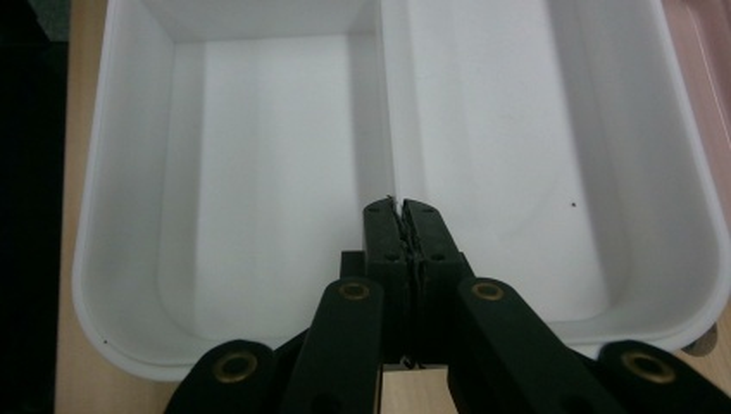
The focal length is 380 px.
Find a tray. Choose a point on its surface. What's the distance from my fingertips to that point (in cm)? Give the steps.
Where the fingertips would meet: at (394, 235), depth ≈ 11.2 cm
Tray: at (268, 173), depth ≈ 22.2 cm
Ahead = object depth - fingertip depth = 22.2 - 11.2 = 11.0 cm
Right of the fingertips ≈ -6.6 cm
Down from the fingertips ≈ -2.9 cm
Total distance = √(ahead² + right² + down²) = √(11.0² + (-6.6)² + (-2.9)²) = 13.2 cm
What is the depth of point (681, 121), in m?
0.170
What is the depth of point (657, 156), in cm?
18.4
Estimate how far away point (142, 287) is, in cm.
18.8
